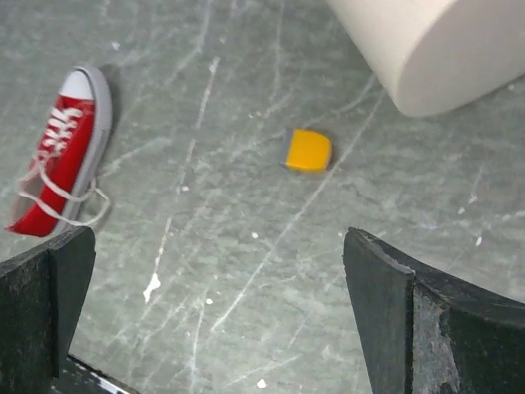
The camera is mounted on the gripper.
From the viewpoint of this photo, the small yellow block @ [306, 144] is 0.471 m away.
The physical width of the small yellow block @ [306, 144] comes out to 0.048 m.
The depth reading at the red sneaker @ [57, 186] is 0.571 m.
